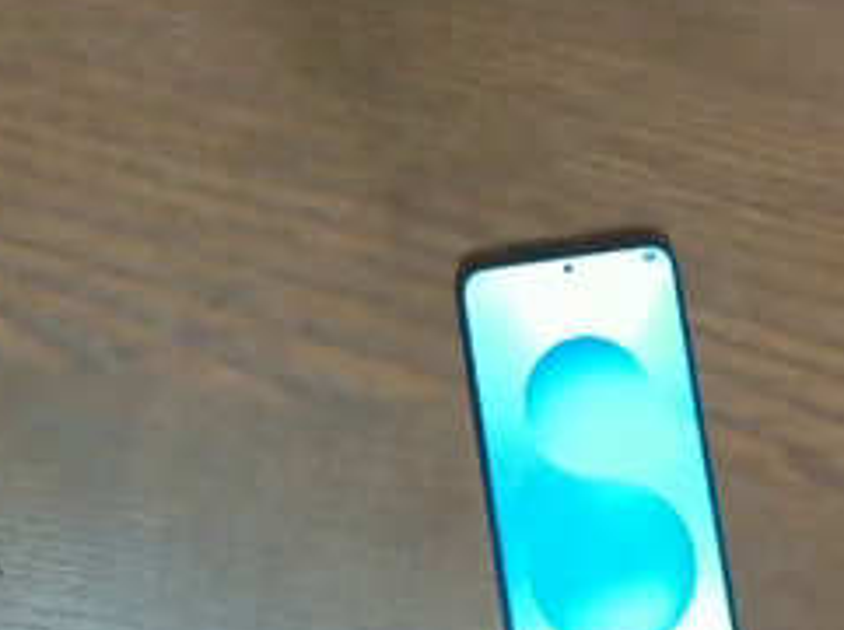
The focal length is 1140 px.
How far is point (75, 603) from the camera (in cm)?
34.5
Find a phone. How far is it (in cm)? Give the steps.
Position in the image: (569, 302)
Opposite edges: (487, 509), (712, 475)
Size in the image = √((712 - 487)² + (509 - 475)²) = 228 px
Physical size ≈ 7.5 cm
Depth = focal length · physical size / size in the image = 1140 · 7.5 / 228 = 37.5 cm
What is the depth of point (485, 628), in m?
0.362
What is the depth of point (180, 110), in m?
0.373
